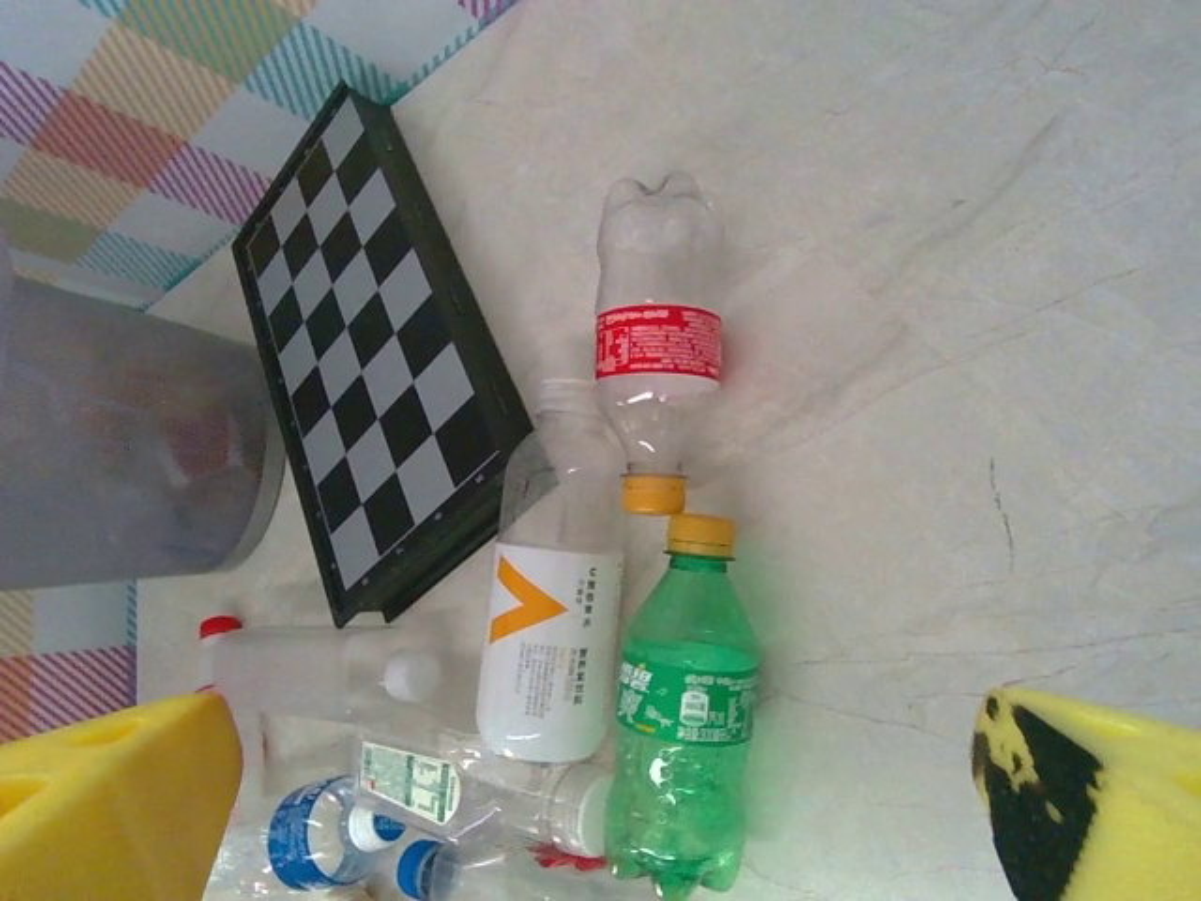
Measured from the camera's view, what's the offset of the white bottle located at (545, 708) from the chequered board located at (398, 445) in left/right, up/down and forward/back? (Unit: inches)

right by 3.9, down by 4.8, back by 4.6

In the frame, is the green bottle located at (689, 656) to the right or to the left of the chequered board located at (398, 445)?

right

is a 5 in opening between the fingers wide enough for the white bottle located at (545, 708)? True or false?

true

